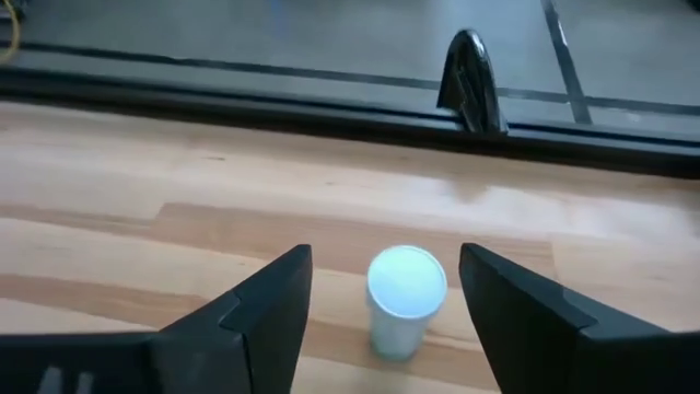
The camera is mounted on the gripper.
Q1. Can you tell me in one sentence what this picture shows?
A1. Two black gripper fingers are on either side of a small, pale cylindrical object on a light wooden surface with a black edge.

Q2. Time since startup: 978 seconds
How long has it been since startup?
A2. 978 seconds

Q3. What's the 3D distance the white-capped medicine bottle at column 405, row 301 to the spot at pixel column 411, row 259 in cm?
A3. About 1.5 centimetres

Q4. Determine the additional camera distance of the spot at pixel column 78, row 82 over the white-capped medicine bottle at column 405, row 301. Answer in cm.
A4. About 15.3 centimetres

Q5. From where the camera sits, does the spot at pixel column 556, row 140 lie nearer than the spot at pixel column 411, row 259?
A5. No

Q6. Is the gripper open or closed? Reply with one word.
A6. Open

Q7. Camera-to-spot at pixel column 327, row 245 range in cm?
A7. About 19.1 centimetres

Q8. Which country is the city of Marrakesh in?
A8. Morocco

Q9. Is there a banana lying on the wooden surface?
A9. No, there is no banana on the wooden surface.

